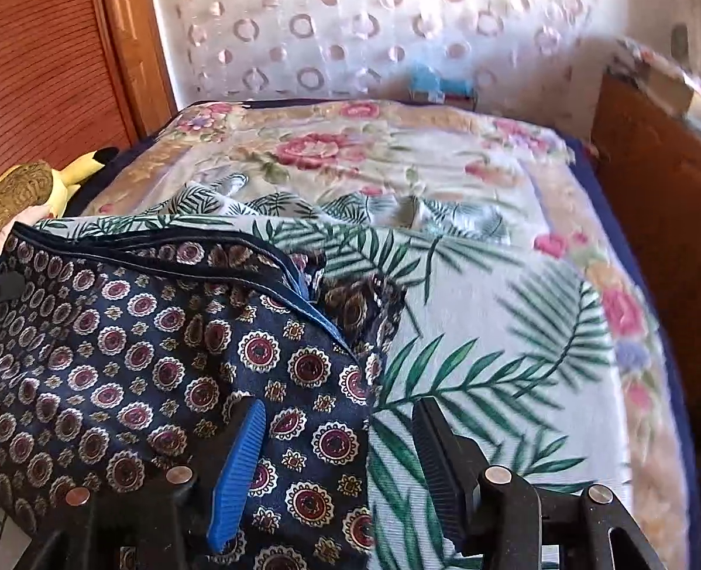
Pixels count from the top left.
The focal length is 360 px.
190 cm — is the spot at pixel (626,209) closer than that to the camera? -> yep
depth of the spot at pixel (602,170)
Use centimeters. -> 139.6 cm
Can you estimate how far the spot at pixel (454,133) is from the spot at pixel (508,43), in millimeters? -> 909 mm
